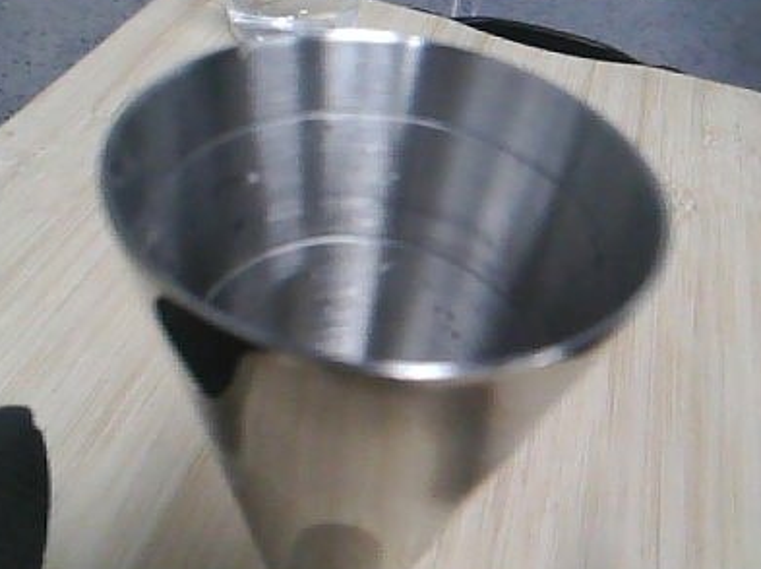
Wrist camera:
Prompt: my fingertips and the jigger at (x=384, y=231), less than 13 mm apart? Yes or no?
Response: no

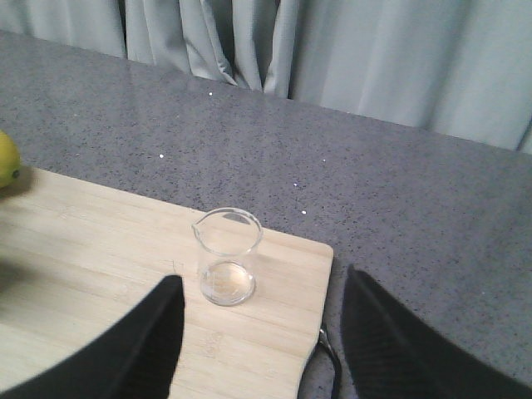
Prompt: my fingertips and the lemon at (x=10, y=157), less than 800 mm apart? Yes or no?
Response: yes

